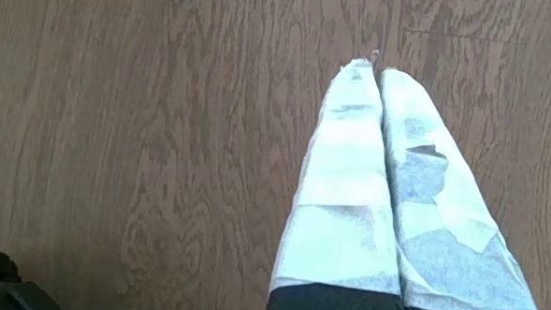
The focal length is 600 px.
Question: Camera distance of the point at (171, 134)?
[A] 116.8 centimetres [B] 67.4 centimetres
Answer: B

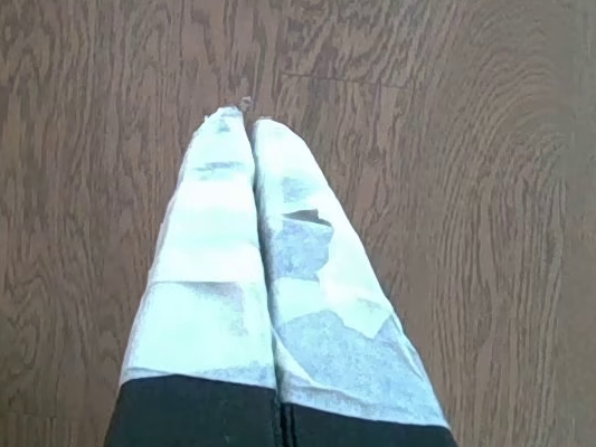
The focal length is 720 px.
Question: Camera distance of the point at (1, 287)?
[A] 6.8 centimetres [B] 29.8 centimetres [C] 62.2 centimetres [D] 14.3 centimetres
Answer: C

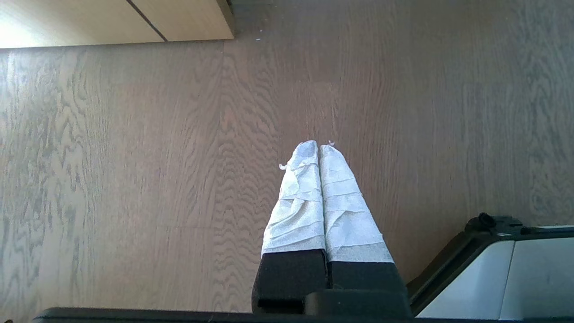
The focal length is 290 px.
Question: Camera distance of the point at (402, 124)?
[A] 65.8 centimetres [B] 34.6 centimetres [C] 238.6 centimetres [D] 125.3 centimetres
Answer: A

